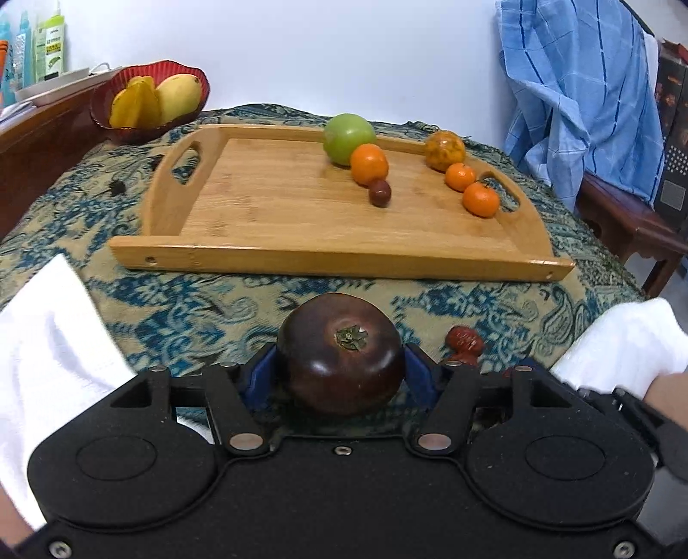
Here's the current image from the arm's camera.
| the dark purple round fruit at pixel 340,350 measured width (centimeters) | 5.2 |
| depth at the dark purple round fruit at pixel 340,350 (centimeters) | 12.8 |
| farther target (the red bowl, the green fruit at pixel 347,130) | red bowl |
